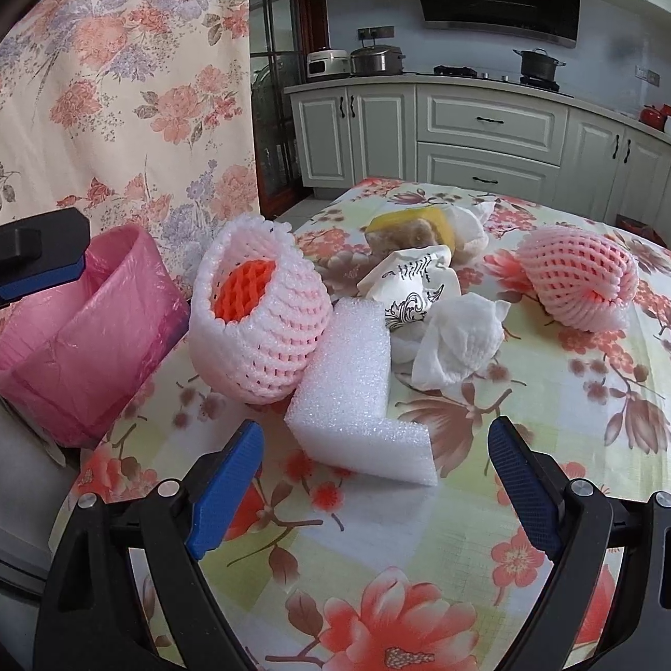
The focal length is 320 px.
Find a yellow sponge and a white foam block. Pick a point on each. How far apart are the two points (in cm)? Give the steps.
Yellow sponge: pixel (414, 227), depth ≈ 22.8 cm
White foam block: pixel (336, 417), depth ≈ 13.0 cm
Offset in the image plane ≈ 12.4 cm
Depth offset = 22.8 - 13.0 = 9.8 cm
Total distance = √(offset in the image plane² + depth offset²) = √(12.4² + 9.8²) = 15.8 cm
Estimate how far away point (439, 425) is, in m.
0.177
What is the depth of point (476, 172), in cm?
140.3
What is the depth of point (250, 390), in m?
0.132
